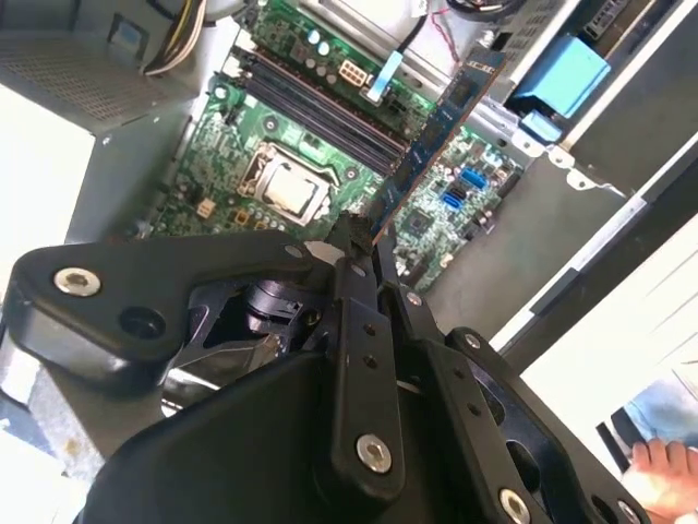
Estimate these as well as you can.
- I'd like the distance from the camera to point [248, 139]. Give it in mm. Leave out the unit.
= 348
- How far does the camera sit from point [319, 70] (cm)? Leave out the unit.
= 30.9
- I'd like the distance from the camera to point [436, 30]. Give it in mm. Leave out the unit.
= 319
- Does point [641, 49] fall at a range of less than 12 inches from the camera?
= yes
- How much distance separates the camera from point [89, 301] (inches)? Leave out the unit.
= 2.6
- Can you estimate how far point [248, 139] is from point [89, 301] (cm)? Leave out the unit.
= 30.3
